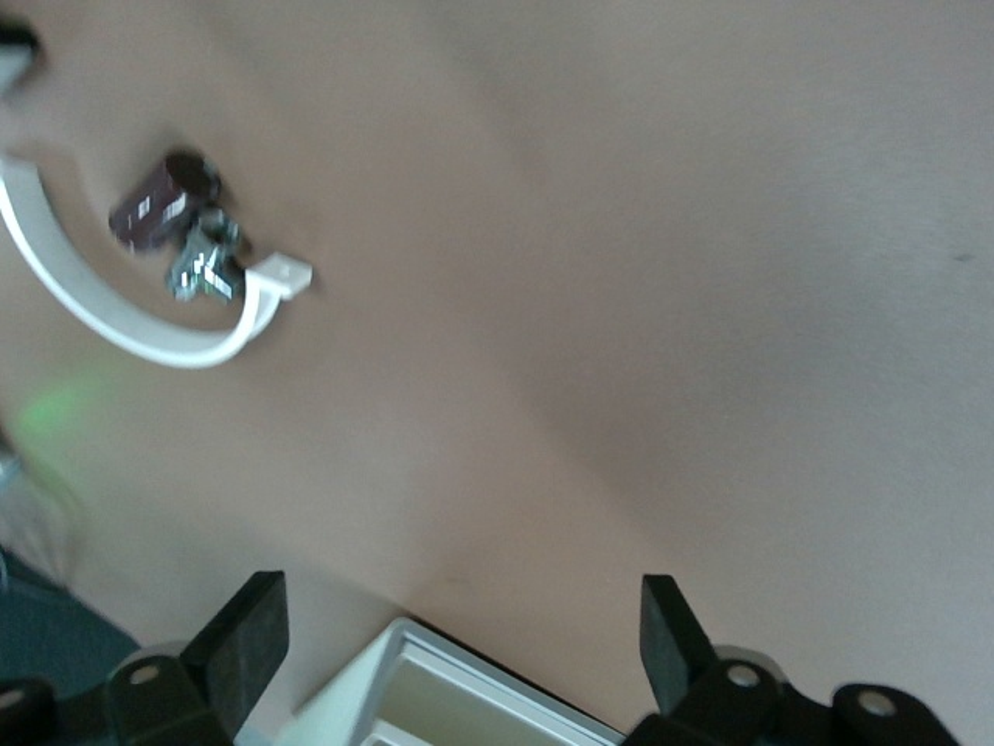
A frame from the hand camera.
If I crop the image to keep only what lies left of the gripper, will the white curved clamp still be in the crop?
yes
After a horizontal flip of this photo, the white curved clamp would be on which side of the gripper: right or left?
right
